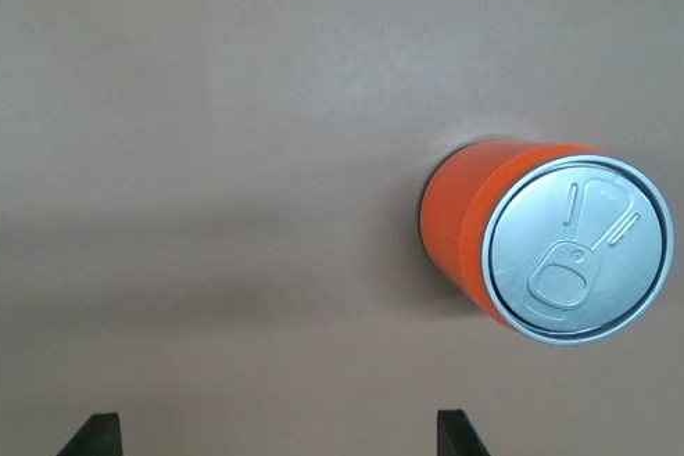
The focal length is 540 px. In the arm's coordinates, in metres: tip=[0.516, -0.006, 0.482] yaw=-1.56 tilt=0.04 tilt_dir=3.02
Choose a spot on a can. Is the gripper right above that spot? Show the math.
Can: pixel (551, 232)
Spot straight below the gripper: (304, 208)
Gap right in the image: about 0.209 m
Gap up in the image: about 0.005 m (measured parallel to the ground, though from here the point appears below the landing spot)
Image right, in the arm's axes = (cos(yaw), sin(yaw)) = (cos(-1.56), sin(-1.56)) = (0.011, -1.000)
Image up, in the arm's axes = (-sin(yaw), cos(yaw)) = (1.000, 0.011)
Move = gap right * image right + gap up * image up = 0.209 * (0.011, -1.000) + 0.005 * (1.000, 0.011) = (0.007, -0.209) m
New position = tip + move = (0.516, -0.006) + (0.007, -0.209) = (0.523, -0.215) m
Distance to move = sqrt(0.007^2 + (-0.209)^2) = 0.209 m
Lined up (within 0.02 m)? 0.209 >= 0.02, so no
